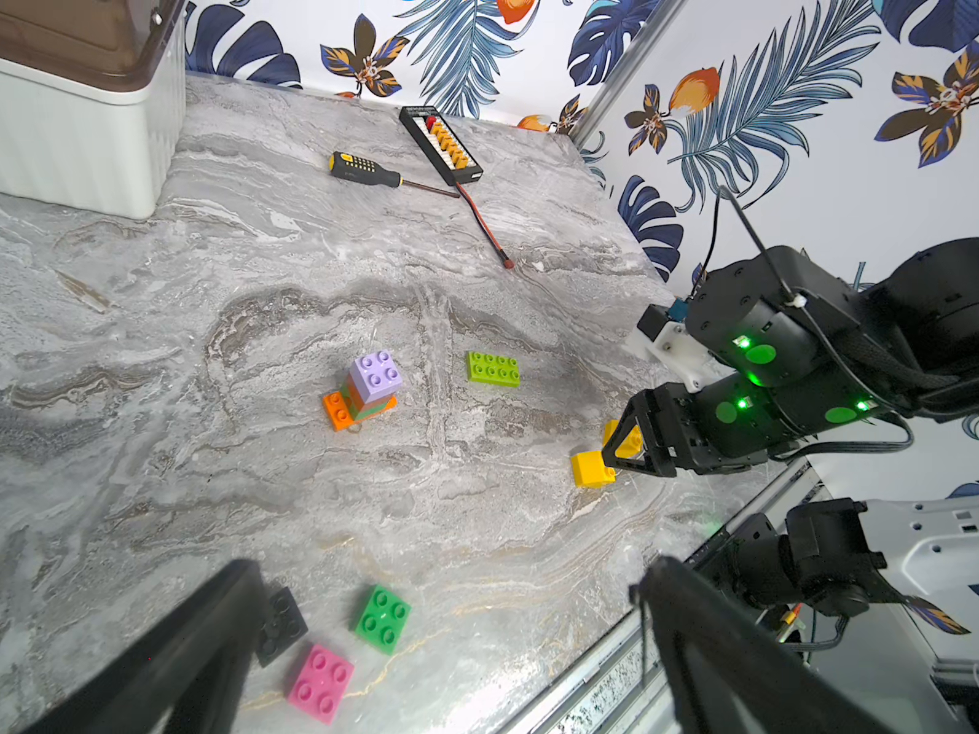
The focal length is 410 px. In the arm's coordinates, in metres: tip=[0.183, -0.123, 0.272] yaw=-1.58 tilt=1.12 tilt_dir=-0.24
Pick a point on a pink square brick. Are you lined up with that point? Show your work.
Pink square brick: at (320, 687)
Spot straight below the gripper: (301, 627)
Offset right in the picture ≈ 0.018 m
Offset up in the picture ≈ -0.031 m
Picture right, in the arm's axes = (cos(yaw), sin(yaw)) = (cos(-1.58), sin(-1.58)) = (-0.009, -1.000)
Picture up, in the arm's axes = (-sin(yaw), cos(yaw)) = (1.000, -0.009)
Move = offset right × picture right + offset up × picture up = 0.018 × (-0.009, -1.000) + (-0.031) × (1.000, -0.009) = (-0.031, -0.018) m
Goal = tip + move = (0.183, -0.123) + (-0.031, -0.018) = (0.152, -0.141) m
Length of the move = √((-0.031)² + (-0.018)²) = 0.036 m
Lined up (within 0.02 m)? 0.036 ≥ 0.02, so no
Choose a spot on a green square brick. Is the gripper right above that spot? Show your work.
Green square brick: at (386, 612)
Spot straight below the gripper: (301, 627)
Offset right in the picture ≈ 0.058 m
Offset up in the picture ≈ 0.010 m
Picture right, in the arm's axes = (cos(yaw), sin(yaw)) = (cos(-1.58), sin(-1.58)) = (-0.009, -1.000)
Picture up, in the arm's axes = (-sin(yaw), cos(yaw)) = (1.000, -0.009)
Move = offset right × picture right + offset up × picture up = 0.058 × (-0.009, -1.000) + 0.010 × (1.000, -0.009) = (0.009, -0.058) m
Goal = tip + move = (0.183, -0.123) + (0.009, -0.058) = (0.192, -0.181) m
Length of the move = √(0.009² + (-0.058)²) = 0.059 m
Lined up (within 0.02 m)? 0.059 ≥ 0.02, so no
